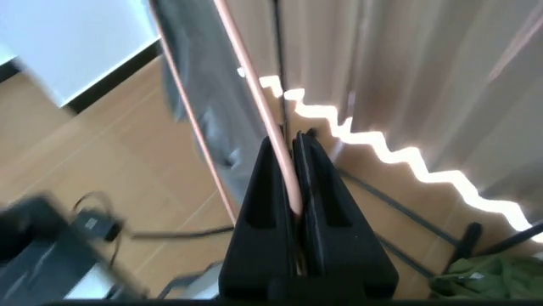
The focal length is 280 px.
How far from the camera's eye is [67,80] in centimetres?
170.7

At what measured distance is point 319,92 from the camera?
4.119ft

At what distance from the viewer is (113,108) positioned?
1.629 meters

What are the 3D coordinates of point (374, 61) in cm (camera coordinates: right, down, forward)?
(35.9, -31.7, 95.0)

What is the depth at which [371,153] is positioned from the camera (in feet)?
4.118

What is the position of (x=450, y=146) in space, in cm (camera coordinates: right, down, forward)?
(69.7, -2.7, 106.2)

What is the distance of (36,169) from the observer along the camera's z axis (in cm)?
149.3

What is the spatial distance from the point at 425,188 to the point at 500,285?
24.09 inches

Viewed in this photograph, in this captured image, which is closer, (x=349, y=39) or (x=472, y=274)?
(x=472, y=274)

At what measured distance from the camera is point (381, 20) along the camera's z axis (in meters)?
0.821

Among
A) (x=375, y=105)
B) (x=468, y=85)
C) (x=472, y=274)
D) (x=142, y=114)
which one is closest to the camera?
(x=472, y=274)

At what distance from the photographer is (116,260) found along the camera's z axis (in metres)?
1.164

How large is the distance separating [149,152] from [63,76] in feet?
2.742

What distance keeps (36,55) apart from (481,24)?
2036 millimetres

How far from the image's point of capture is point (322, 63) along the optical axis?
3.615ft

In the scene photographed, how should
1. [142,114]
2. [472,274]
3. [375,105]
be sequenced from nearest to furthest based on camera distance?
[472,274], [375,105], [142,114]

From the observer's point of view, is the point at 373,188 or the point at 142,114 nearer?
the point at 373,188

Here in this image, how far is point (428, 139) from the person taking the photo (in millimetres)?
1112

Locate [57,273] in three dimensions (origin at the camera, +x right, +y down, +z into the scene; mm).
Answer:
(-310, 173, 398)

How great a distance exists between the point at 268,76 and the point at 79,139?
3.690ft

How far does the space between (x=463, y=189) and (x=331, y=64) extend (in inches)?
28.58

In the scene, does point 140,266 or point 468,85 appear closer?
point 468,85

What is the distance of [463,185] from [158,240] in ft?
4.191
